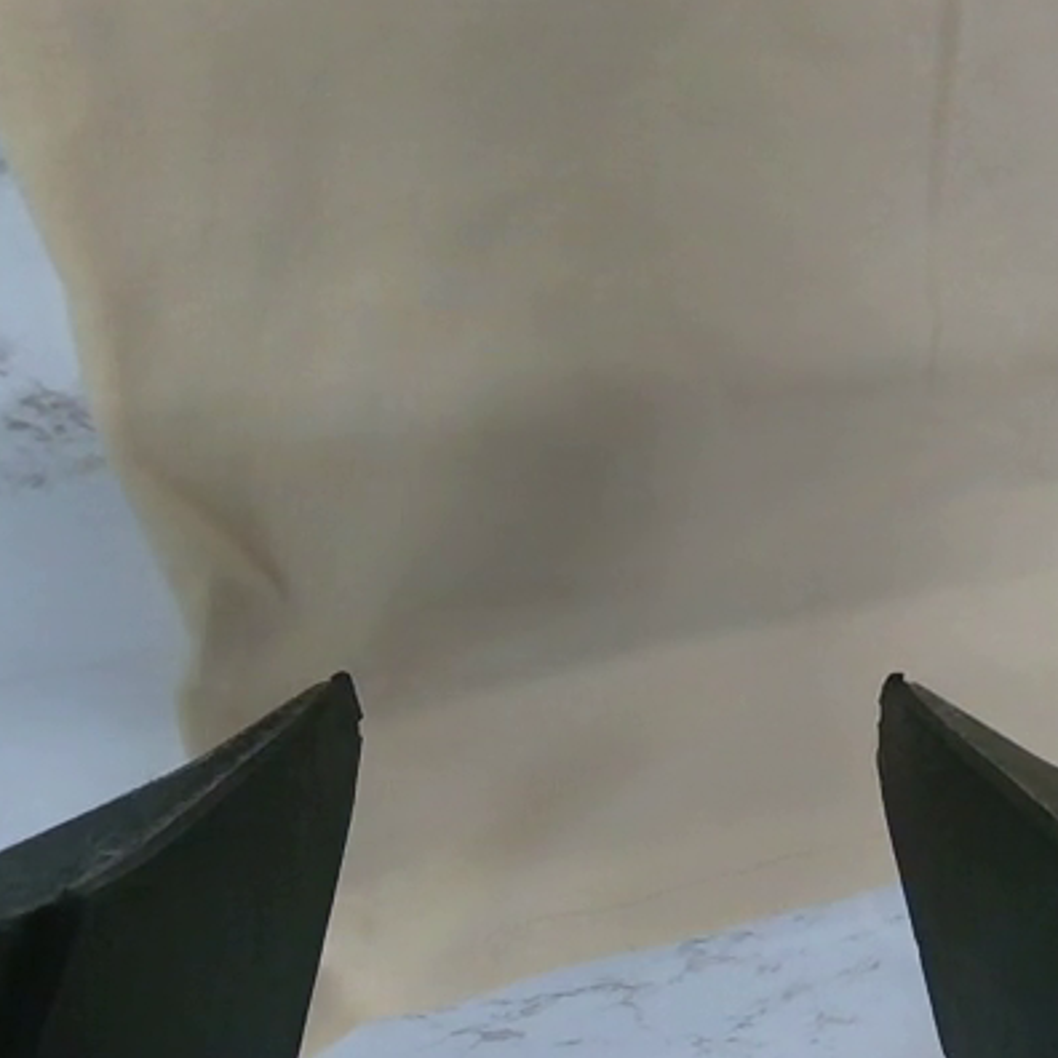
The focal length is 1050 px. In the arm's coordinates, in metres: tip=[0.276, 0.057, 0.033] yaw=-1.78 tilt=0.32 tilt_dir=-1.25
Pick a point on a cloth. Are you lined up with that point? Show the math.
Cloth: at (629, 337)
Going straight down, the gripper lands at: (576, 611)
Offset right in the picture ~ 0.008 m
Offset up in the picture ~ 0.047 m
Picture right, in the arm's axes = (cos(yaw), sin(yaw)) = (cos(-1.78), sin(-1.78)) = (-0.208, -0.978)
Picture up, in the arm's axes = (-sin(yaw), cos(yaw)) = (0.978, -0.208)
Move = offset right * picture right + offset up * picture up = 0.008 * (-0.208, -0.978) + 0.047 * (0.978, -0.208) = (0.044, -0.018) m
Goal = tip + move = (0.276, 0.057) + (0.044, -0.018) = (0.320, 0.039) m
Length of the move = sqrt(0.044**2 + (-0.018)**2) = 0.048 m
Lined up (within 0.02 m)? 0.048 >= 0.02, so no
